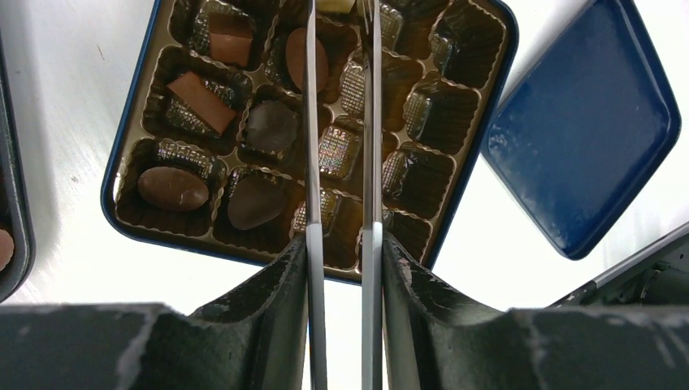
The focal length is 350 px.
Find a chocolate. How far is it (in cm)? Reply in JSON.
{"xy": [173, 188], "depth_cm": 19.0}
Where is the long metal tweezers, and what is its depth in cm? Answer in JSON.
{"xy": [314, 227], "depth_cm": 12.6}
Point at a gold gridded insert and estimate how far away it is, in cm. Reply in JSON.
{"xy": [439, 83], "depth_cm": 22.0}
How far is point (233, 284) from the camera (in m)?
0.239
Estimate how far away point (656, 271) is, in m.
0.387
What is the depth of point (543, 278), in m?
0.347
